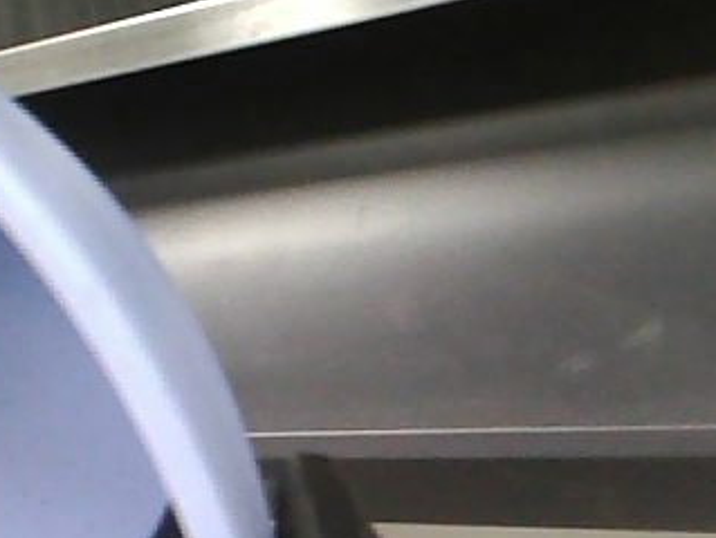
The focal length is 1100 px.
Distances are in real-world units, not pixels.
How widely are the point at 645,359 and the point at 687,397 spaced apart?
14 mm

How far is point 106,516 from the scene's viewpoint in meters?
0.131

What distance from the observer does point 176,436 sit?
83 mm

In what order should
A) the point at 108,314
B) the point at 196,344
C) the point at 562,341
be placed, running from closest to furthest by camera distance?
the point at 108,314
the point at 196,344
the point at 562,341

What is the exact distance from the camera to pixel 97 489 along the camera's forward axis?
13.1 centimetres

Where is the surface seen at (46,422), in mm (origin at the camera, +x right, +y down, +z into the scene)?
(-38, 19, 131)

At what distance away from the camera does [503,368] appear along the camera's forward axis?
292mm

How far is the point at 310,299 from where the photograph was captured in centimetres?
32.4

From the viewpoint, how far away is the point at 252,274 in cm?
33.6

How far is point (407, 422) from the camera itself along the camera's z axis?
29.6 cm

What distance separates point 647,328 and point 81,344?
0.188m

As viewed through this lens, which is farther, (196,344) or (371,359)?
(371,359)

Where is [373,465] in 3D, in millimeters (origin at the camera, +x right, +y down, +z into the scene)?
(4, 51, 288)

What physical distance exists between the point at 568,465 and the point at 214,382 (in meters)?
0.181

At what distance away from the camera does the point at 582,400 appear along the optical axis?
0.280m

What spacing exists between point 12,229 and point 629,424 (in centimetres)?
21.3

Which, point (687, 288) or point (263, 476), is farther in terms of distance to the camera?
point (687, 288)

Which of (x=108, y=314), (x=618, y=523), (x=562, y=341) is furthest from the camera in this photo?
(x=562, y=341)

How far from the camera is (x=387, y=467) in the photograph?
0.942ft

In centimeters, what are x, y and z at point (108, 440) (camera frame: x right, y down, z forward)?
(-3.0, 2.0, 12.9)

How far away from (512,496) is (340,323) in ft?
0.234

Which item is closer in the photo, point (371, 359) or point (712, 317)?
point (712, 317)
